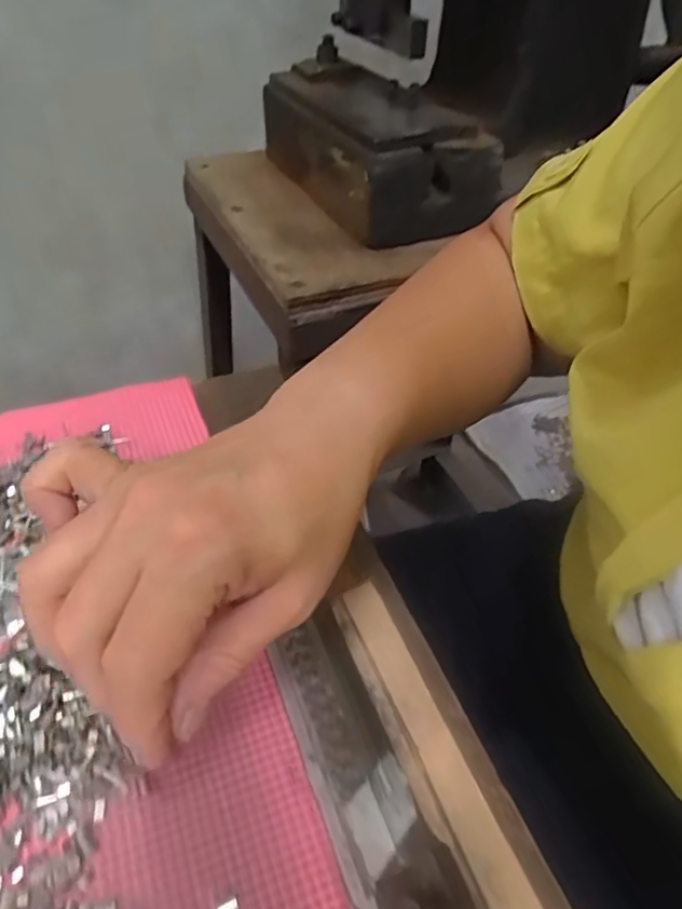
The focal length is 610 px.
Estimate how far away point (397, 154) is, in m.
0.53
